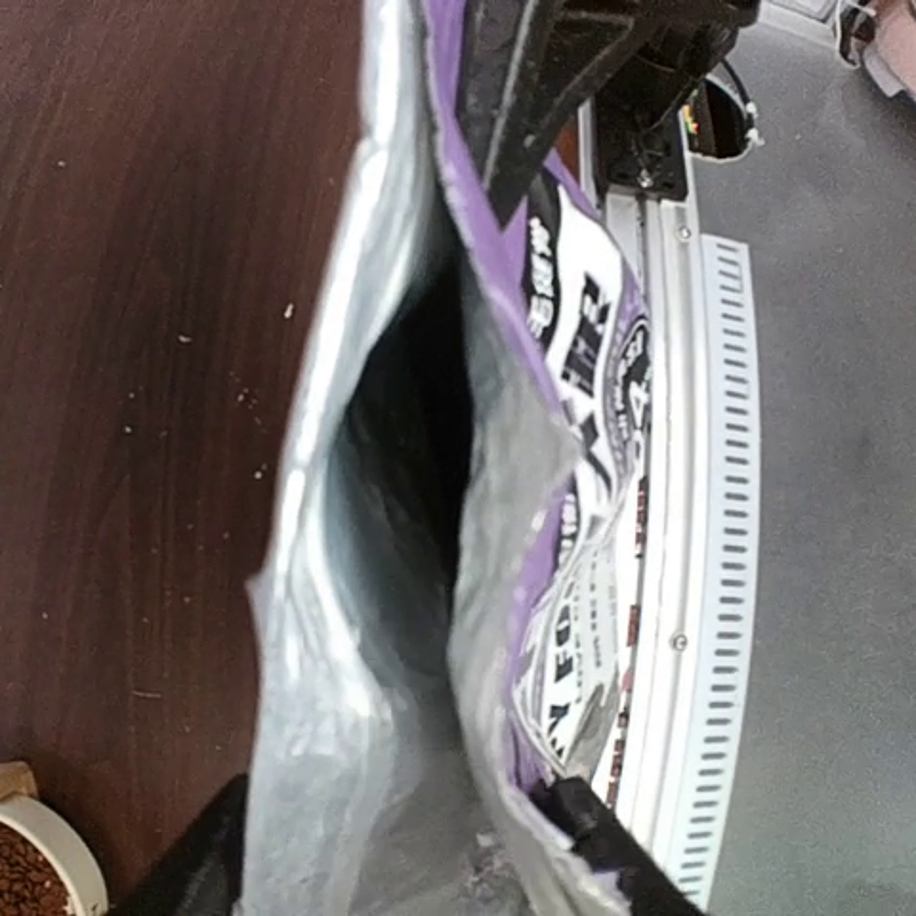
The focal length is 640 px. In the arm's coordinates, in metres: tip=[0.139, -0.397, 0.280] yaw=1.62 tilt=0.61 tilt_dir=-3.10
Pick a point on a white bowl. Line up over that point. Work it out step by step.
White bowl: at (54, 848)
Spot straight below the gripper: (406, 658)
Gap right in the picture ≈ -0.204 m
Gap up in the picture ≈ -0.123 m
Picture right, in the arm's axes = (cos(yaw), sin(yaw)) = (cos(1.62), sin(1.62)) = (-0.049, 0.999)
Picture up, in the arm's axes = (-sin(yaw), cos(yaw)) = (-0.999, -0.049)
Move = gap right × picture right + gap up × picture up = -0.204 × (-0.049, 0.999) + (-0.123) × (-0.999, -0.049) = (0.133, -0.198) m
Goal = tip + move = (0.139, -0.397) + (0.133, -0.198) = (0.272, -0.595) m
Length of the move = √(0.133² + (-0.198)²) = 0.239 m
Lined up before the move (within 0.02 m)? 0.239 ≥ 0.02, so no
